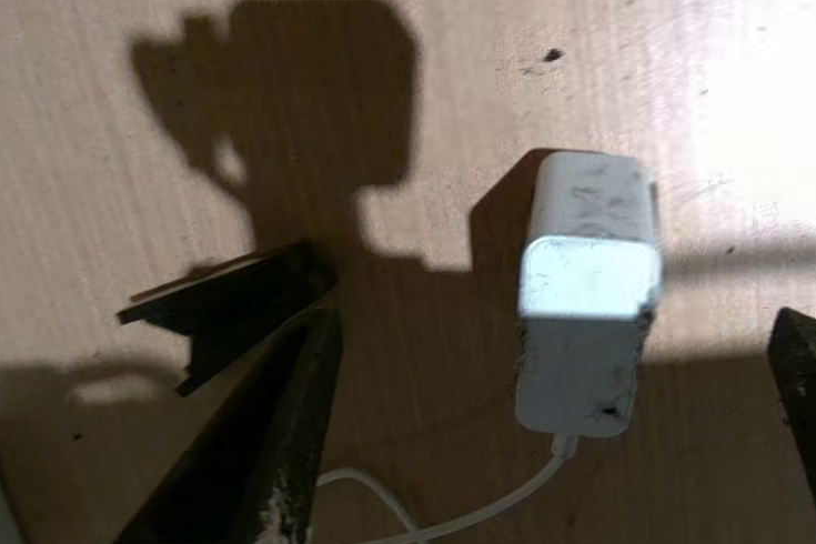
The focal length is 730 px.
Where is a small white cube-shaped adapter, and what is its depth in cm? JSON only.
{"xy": [591, 265], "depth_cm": 15.6}
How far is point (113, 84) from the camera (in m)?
0.225
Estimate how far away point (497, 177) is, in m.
0.216
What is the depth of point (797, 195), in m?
0.205
